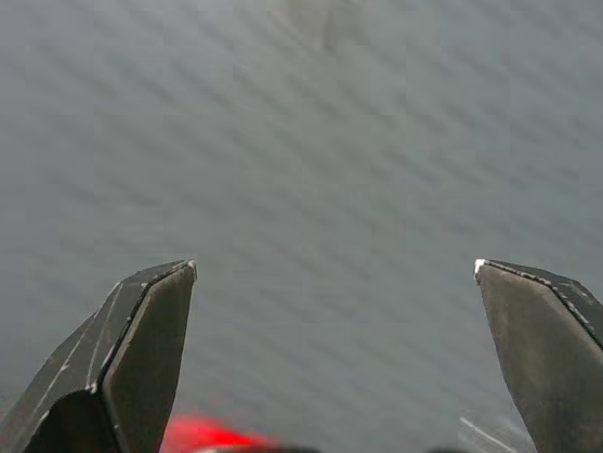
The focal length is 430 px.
### How far away from the viewer does the spot at <121, 55> sit? A rough figure will do.
9 inches

### How far away from the viewer does the spot at <488, 301> sit? A rough figure will do.
4 inches

### How far away from the viewer does the spot at <451, 56> sit? A rough figure will do.
10 inches

### How far away from the viewer does the spot at <165, 215> sit? A rough figure will do.
10 inches

### How far away from the viewer does the spot at <595, 5> sit? A rough figure will do.
10 inches

### How far away from the viewer does the spot at <335, 120> sit? A rough figure will do.
10 inches

### Depth of the spot at <1, 30> from the viewer? A rough figure will do.
8 inches

